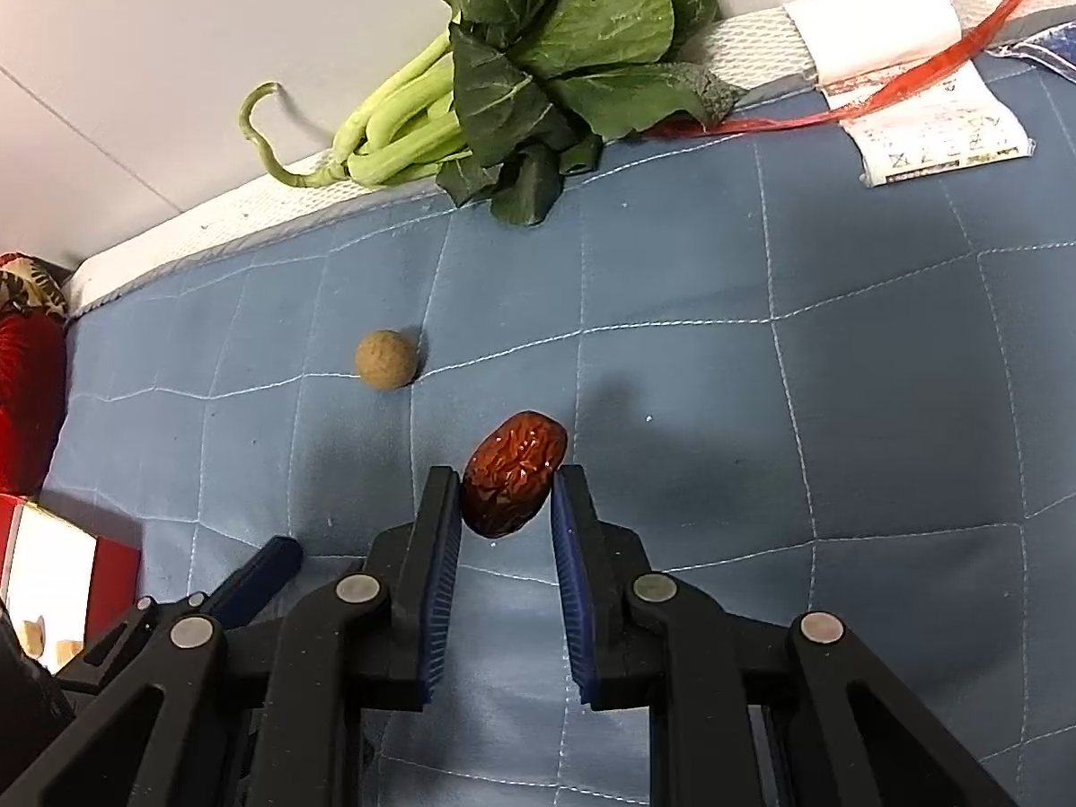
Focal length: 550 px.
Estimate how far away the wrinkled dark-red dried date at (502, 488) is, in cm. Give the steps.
Real size ≈ 3.2 cm
Opposite edges: (479, 535), (540, 413)
Size in pixels = √((540 - 479)² + (535 - 413)²) = 136 px
Distance from the camera = focal length × real size / size in pixels = 550 × 3.2 / 136 = 12.9 cm
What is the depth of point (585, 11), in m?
0.169
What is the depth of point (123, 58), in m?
0.238
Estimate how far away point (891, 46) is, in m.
0.145
